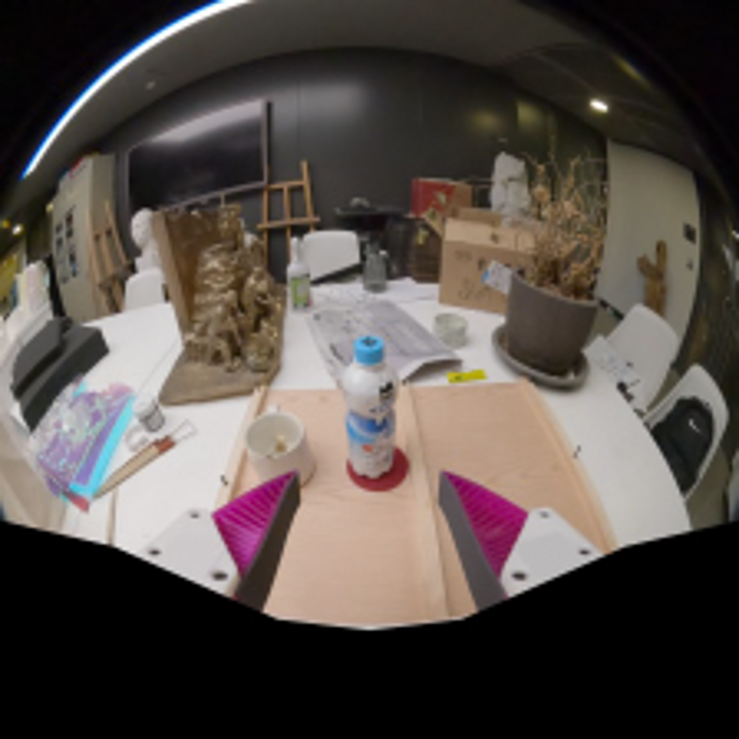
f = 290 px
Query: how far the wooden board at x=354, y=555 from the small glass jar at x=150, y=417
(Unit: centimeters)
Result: 45
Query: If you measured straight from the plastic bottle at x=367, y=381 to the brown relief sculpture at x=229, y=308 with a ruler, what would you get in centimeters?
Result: 37
